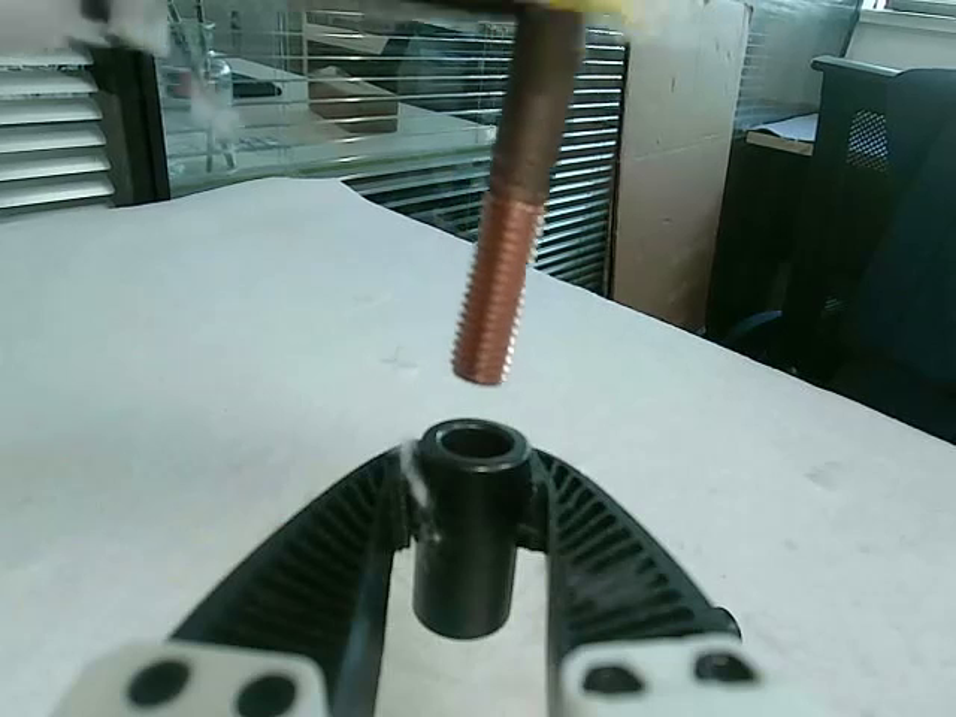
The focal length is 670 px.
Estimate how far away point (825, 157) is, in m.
0.566
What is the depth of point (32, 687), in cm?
21.2
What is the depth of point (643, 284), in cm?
151.9
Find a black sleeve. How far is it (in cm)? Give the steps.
Pixel: (471, 528)
Edges: (467, 418), (488, 635)
Size in pixels = sqrt((488 - 467)^2 + (635 - 418)^2) = 218 px
Real size: about 4.2 cm
Depth = focal length * real size / size in pixels = 670 * 4.2 / 218 = 12.9 cm
